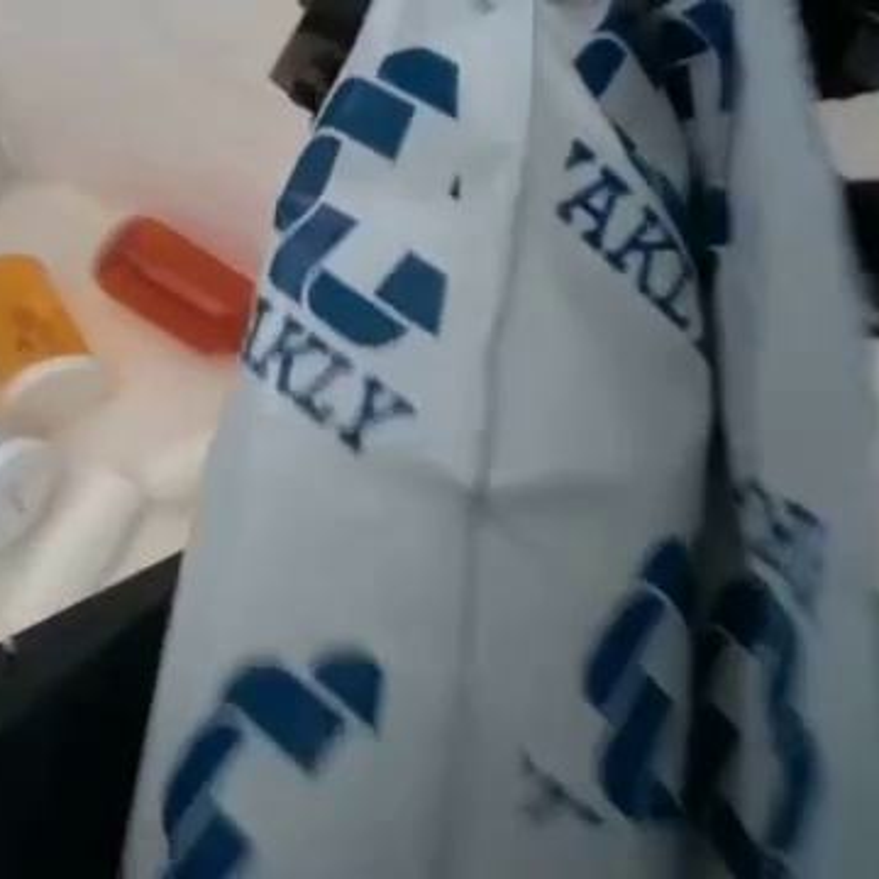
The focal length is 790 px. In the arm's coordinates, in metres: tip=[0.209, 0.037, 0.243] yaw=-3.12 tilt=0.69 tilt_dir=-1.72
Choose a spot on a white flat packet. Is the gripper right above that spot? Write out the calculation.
White flat packet: pixel (521, 465)
Where the gripper would land: (453, 584)
Error right in the picture: about -0.005 m (measured parallel to the ground, though from here the point appears right of the landing spot)
Error up in the picture: about 0.002 m
Picture right, in the arm's axes = (cos(yaw), sin(yaw)) = (cos(-3.12), sin(-3.12)) = (-1.000, -0.022)
Picture up, in the arm's axes = (-sin(yaw), cos(yaw)) = (0.022, -1.000)
Move = error right * picture right + error up * picture up = -0.005 * (-1.000, -0.022) + 0.002 * (0.022, -1.000) = (0.005, -0.002) m
Goal = tip + move = (0.209, 0.037) + (0.005, -0.002) = (0.214, 0.035) m
Distance to move = sqrt(0.005^2 + (-0.002)^2) = 0.005 m
Lined up (within 0.02 m)? 0.005 < 0.02, so yes
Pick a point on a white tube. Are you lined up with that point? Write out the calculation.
White tube: pixel (94, 523)
Where the gripper would land: (453, 584)
Error right in the picture: about -0.102 m
Error up in the picture: about 0.060 m
Picture right, in the arm's axes = (cos(yaw), sin(yaw)) = (cos(-3.12), sin(-3.12)) = (-1.000, -0.022)
Picture up, in the arm's axes = (-sin(yaw), cos(yaw)) = (0.022, -1.000)
Move = error right * picture right + error up * picture up = -0.102 * (-1.000, -0.022) + 0.060 * (0.022, -1.000) = (0.103, -0.058) m
Goal = tip + move = (0.209, 0.037) + (0.103, -0.058) = (0.312, -0.021) m
Distance to move = sqrt(0.103^2 + (-0.058)^2) = 0.118 m
Lined up (within 0.02 m)? 0.118 >= 0.02, so no
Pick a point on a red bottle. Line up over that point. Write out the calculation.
Red bottle: pixel (181, 282)
Where the gripper would land: (453, 584)
Error right in the picture: about -0.072 m
Error up in the picture: about 0.172 m
Picture right, in the arm's axes = (cos(yaw), sin(yaw)) = (cos(-3.12), sin(-3.12)) = (-1.000, -0.022)
Picture up, in the arm's axes = (-sin(yaw), cos(yaw)) = (0.022, -1.000)
Move = error right * picture right + error up * picture up = -0.072 * (-1.000, -0.022) + 0.172 * (0.022, -1.000) = (0.076, -0.170) m
Goal = tip + move = (0.209, 0.037) + (0.076, -0.170) = (0.285, -0.133) m
Distance to move = sqrt(0.076^2 + (-0.170)^2) = 0.186 m
Lined up to begin with (within 0.02 m)? 0.186 >= 0.02, so no
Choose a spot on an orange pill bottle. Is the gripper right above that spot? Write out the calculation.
Orange pill bottle: pixel (28, 330)
Where the gripper would land: (453, 584)
Error right in the picture: about -0.138 m
Error up in the picture: about 0.145 m
Picture right, in the arm's axes = (cos(yaw), sin(yaw)) = (cos(-3.12), sin(-3.12)) = (-1.000, -0.022)
Picture up, in the arm's axes = (-sin(yaw), cos(yaw)) = (0.022, -1.000)
Move = error right * picture right + error up * picture up = -0.138 * (-1.000, -0.022) + 0.145 * (0.022, -1.000) = (0.141, -0.142) m
Goal = tip + move = (0.209, 0.037) + (0.141, -0.142) = (0.350, -0.105) m
Distance to move = sqrt(0.141^2 + (-0.142)^2) = 0.200 m
Lined up (within 0.02 m)? 0.200 >= 0.02, so no
